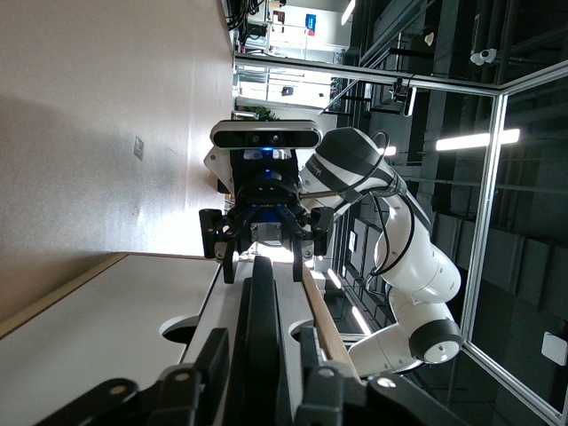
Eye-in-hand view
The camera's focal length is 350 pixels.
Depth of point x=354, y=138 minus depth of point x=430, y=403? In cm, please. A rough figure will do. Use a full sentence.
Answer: Point x=354, y=138 sits deeper in the scene than point x=430, y=403, by 40cm.
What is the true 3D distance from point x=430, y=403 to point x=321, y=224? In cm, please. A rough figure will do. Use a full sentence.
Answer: Between point x=430, y=403 and point x=321, y=224, the distance is 27cm.
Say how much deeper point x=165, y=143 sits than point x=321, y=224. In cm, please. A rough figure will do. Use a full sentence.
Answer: The depth gap between point x=321, y=224 and the farther point x=165, y=143 is 16cm.
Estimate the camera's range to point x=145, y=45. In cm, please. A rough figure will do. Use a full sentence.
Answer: In this image, the depth of point x=145, y=45 is roughly 41cm.
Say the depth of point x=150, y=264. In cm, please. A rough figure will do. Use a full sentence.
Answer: Measured from the camera, point x=150, y=264 is 35cm away.
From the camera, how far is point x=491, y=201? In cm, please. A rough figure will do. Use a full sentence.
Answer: The distance between the lens and point x=491, y=201 is 156cm.
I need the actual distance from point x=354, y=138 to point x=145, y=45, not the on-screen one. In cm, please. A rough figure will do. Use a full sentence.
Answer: The direct distance between point x=354, y=138 and point x=145, y=45 works out to 30cm.
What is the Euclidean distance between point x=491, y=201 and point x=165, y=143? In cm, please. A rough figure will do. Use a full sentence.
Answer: The distance separating point x=491, y=201 and point x=165, y=143 is roughly 153cm.
